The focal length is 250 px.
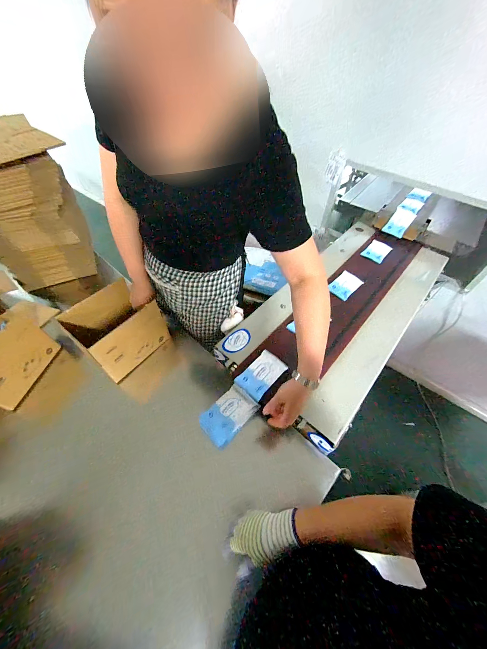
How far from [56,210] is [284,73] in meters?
1.243

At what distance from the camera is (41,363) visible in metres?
0.819

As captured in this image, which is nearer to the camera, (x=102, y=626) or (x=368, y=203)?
(x=102, y=626)

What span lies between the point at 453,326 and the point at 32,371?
214.8cm

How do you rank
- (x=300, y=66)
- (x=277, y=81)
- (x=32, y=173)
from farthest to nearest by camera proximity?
(x=277, y=81) → (x=300, y=66) → (x=32, y=173)

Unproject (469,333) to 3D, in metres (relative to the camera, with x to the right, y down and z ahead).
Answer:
(1.374, 0.053, 1.502)

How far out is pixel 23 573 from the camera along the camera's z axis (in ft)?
1.720

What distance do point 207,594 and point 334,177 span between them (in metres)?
1.765

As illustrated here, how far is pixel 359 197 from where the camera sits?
1.351m

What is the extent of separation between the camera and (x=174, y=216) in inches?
23.83

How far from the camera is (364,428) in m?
1.151

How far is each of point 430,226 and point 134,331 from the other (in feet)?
4.898

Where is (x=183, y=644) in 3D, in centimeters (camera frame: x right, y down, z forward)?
(-14.7, 78.0, 60.3)

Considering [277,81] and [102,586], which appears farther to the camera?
[277,81]

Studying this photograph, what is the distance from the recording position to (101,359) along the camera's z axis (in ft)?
2.299

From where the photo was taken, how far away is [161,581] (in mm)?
664

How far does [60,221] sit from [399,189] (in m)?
1.674

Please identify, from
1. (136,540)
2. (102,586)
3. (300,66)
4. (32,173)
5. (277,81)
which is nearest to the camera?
(102,586)

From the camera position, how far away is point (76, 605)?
0.559 m

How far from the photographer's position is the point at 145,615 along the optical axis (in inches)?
24.25

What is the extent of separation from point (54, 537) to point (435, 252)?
71.88 inches

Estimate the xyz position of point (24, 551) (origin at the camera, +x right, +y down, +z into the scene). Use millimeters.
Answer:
(-477, 496, 540)

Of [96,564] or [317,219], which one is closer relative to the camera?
[96,564]
